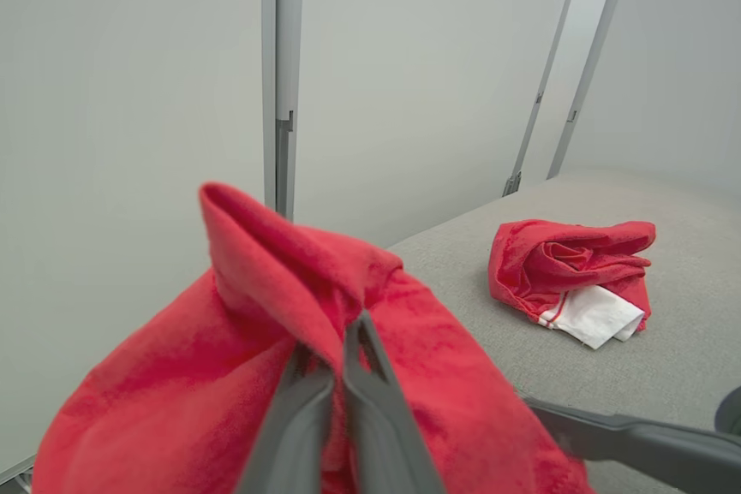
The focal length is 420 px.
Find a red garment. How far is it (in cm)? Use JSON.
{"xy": [552, 258], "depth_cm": 45.2}
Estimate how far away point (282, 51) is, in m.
0.634
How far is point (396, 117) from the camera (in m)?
0.905
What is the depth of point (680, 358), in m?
0.435
